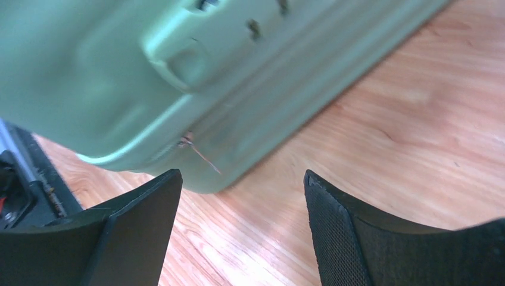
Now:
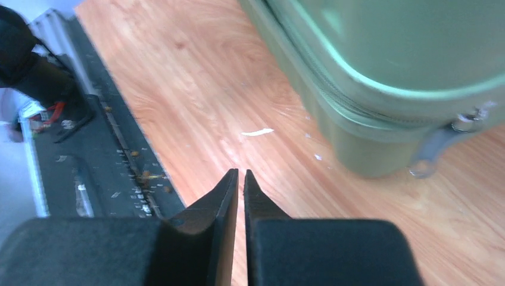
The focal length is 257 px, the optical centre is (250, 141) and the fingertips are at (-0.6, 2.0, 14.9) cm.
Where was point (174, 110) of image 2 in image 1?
[102, 173]
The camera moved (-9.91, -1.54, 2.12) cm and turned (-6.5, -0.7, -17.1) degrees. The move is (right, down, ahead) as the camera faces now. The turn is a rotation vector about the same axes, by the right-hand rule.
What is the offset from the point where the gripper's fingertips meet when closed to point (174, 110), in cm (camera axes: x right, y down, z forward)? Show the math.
Match in image 1: (102, 173)
Lens distortion: small
Without the rotation = (102, 173) rotated by (6.5, 0.7, 17.1) degrees = (107, 100)
Parallax in x = 107 - 174 = -67 px
Pixels from centre = 107 - 250 = -143 px
Depth = (focal length * move right - pixels from centre * move ahead) / parallax = (257 * (-9.91) - (-143) * 2.12) / (-67) = (-2546.87 - (-303.16)) / (-67) = -2243.71 / (-67) = 33.5 cm
Right of the camera = (x - centre x) * depth / focal length = (174 - 250) * 33.5 / 257 = -9.9 cm
Down from the camera = (y - centre y) * depth / focal length = (110 - 141) * 33.5 / 257 = -4.0 cm
From the fingertips = (right, down, depth) - fingertips = (-9.9, -4.0, 33.5) - (-0.6, 2.0, 14.9) = (-9.3, -6.0, 18.6) cm
Between the fingers? no
